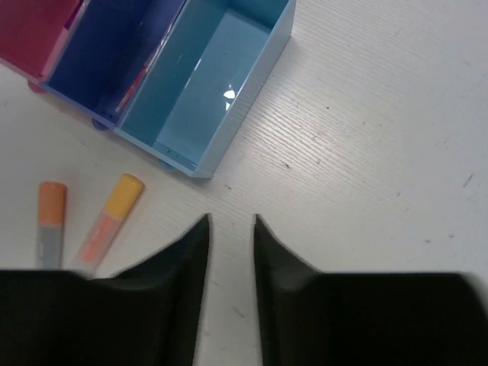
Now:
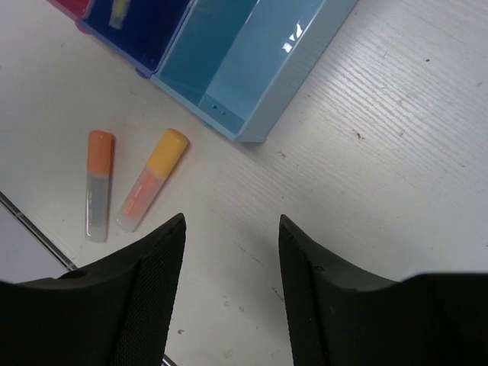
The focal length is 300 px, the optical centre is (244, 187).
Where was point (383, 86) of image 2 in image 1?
[300, 127]
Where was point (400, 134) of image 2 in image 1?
[317, 162]
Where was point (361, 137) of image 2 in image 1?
[289, 167]
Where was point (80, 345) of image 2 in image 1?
on the gripper
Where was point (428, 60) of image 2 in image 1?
[328, 108]
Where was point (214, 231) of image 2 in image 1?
hidden
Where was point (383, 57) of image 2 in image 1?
[297, 106]
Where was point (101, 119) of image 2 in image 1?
[50, 170]
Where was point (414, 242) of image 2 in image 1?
[341, 246]
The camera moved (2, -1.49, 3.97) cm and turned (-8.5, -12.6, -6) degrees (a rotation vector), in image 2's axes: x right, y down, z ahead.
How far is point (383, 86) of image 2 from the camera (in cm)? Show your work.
In image 1: (300, 127)
Lens distortion: small
Without the rotation = (300, 127) rotated by (8.5, 12.6, 6) degrees = (386, 83)
Disparity in x = 386 - 383 = 3 px, too small to triangulate
Depth by eye ~ 22.3 cm
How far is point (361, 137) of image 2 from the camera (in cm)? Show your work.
In image 1: (289, 167)
Lens distortion: small
Without the rotation = (289, 167) rotated by (8.5, 12.6, 6) degrees = (366, 128)
Disparity in y = 128 - 137 = -9 px, too small to triangulate
Depth by eye ~ 23.3 cm
